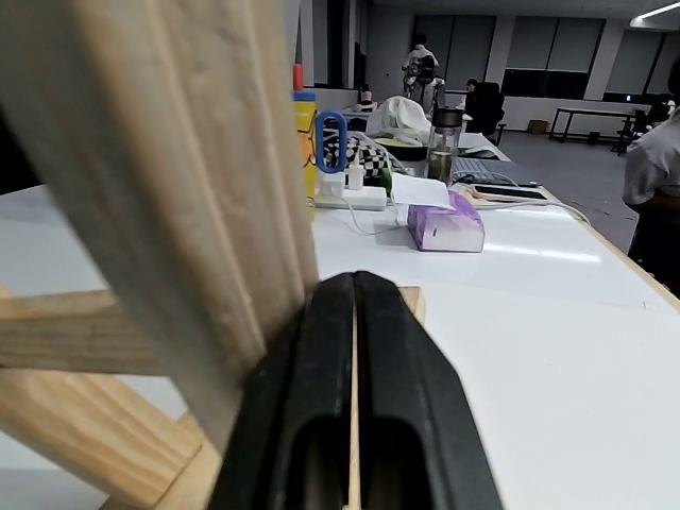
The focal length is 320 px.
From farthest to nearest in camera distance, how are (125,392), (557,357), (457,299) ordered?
(457,299) → (557,357) → (125,392)

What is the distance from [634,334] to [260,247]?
1.303 feet

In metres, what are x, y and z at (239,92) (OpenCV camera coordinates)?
(-0.019, -0.031, 0.058)

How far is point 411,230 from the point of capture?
538 mm

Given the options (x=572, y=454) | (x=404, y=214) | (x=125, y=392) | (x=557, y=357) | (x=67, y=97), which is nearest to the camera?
(x=67, y=97)

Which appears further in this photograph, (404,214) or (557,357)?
(404,214)

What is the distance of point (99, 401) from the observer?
0.145m

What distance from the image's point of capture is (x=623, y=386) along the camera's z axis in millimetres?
257

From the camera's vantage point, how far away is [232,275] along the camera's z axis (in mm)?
68

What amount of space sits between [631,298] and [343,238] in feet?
1.234

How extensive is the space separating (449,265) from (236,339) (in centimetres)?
40.7

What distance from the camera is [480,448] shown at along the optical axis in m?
0.051

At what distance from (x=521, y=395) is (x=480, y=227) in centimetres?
27.4

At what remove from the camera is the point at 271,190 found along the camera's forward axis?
0.069 meters

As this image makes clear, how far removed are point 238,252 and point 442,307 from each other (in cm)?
31.3

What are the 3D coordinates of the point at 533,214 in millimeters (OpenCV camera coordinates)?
(371, -110, 643)

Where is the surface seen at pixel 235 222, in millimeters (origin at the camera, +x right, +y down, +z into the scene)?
(-23, -10, 66)

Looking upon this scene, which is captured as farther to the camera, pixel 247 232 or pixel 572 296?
pixel 572 296

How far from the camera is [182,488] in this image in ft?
0.587

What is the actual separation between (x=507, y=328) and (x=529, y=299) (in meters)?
0.075

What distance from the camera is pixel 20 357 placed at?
0.110 m

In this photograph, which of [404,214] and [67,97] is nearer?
[67,97]

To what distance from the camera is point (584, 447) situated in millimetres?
211
